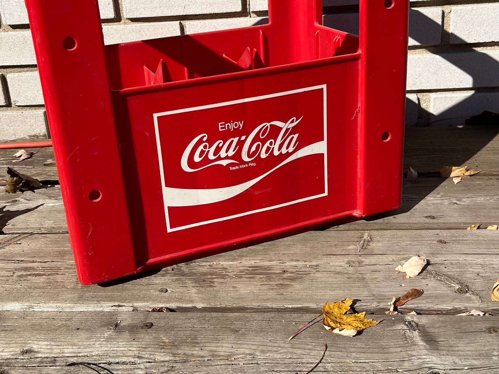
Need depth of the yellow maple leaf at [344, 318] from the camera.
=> 32.2 inches.
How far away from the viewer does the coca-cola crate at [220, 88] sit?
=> 34.6 inches.
